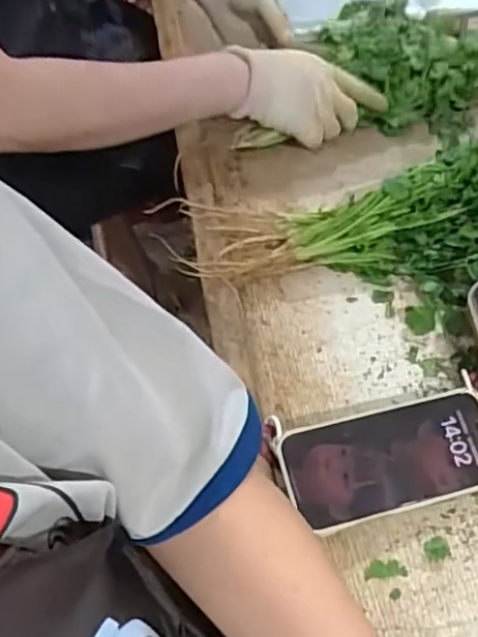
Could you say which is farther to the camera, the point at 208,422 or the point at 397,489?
the point at 397,489

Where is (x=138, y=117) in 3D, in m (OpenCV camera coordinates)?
(-0.090, -0.187, 0.692)

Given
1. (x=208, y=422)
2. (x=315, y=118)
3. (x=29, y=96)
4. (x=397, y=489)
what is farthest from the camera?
(x=315, y=118)

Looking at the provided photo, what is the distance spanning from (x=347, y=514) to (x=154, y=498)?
0.177 meters

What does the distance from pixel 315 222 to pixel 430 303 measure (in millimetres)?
137

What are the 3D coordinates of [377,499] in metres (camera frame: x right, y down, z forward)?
(0.101, 0.132, 0.464)

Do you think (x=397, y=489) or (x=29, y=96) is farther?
(x=29, y=96)

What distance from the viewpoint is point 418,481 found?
0.472 m

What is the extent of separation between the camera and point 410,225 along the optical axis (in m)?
0.624

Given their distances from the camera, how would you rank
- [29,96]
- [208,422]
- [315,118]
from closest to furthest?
[208,422] < [29,96] < [315,118]

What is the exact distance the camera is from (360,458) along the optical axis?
483 mm

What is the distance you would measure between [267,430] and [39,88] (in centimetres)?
37.3

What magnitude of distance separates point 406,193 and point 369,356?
6.46 inches

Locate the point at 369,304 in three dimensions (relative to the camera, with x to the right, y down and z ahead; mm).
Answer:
(122, -11, 610)

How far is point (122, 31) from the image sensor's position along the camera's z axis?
3.307 ft

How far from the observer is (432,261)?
0.599 metres

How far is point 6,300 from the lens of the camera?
0.843 ft

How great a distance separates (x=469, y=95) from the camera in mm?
744

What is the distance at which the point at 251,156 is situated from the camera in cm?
75.7

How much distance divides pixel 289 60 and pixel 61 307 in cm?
51.8

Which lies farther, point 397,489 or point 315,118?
point 315,118

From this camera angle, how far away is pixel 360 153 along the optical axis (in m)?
0.741

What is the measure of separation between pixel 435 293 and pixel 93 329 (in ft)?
1.256
